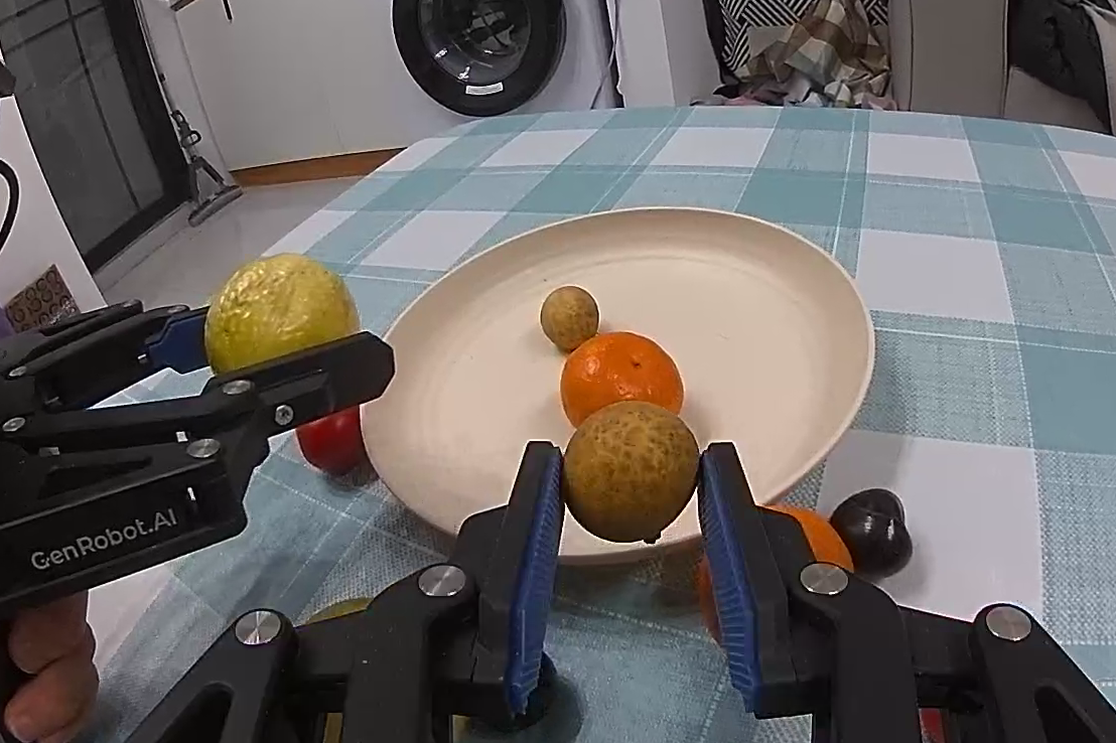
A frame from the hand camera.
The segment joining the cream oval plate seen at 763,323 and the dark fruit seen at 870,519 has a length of 12.0 cm.
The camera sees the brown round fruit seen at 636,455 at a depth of 10.8 cm.
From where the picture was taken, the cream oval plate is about 26.0 cm away.
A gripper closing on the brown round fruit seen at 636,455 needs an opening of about 2.5 cm.
